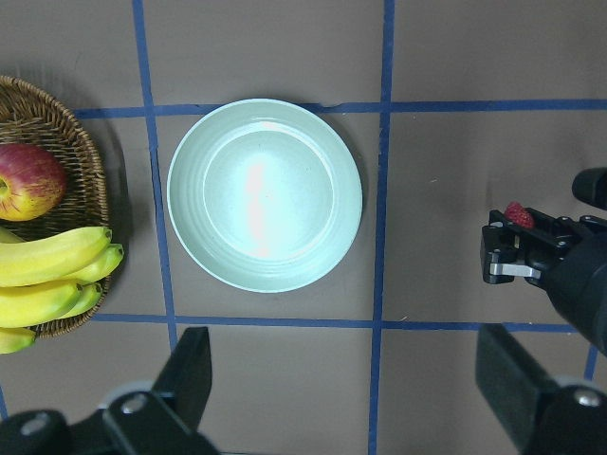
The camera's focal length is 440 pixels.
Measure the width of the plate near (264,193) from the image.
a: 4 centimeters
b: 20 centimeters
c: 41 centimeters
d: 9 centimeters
b
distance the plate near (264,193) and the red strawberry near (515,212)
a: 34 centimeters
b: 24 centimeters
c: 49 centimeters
b
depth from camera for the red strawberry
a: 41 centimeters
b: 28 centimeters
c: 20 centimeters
a
